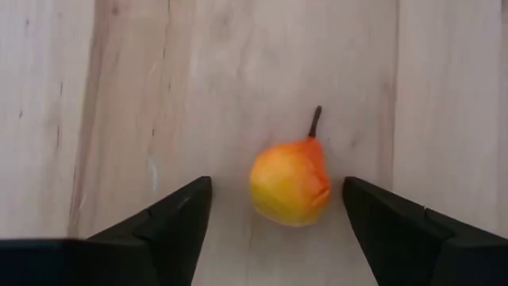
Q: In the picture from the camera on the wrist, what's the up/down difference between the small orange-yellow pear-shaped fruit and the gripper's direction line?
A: Up 0.7 in.
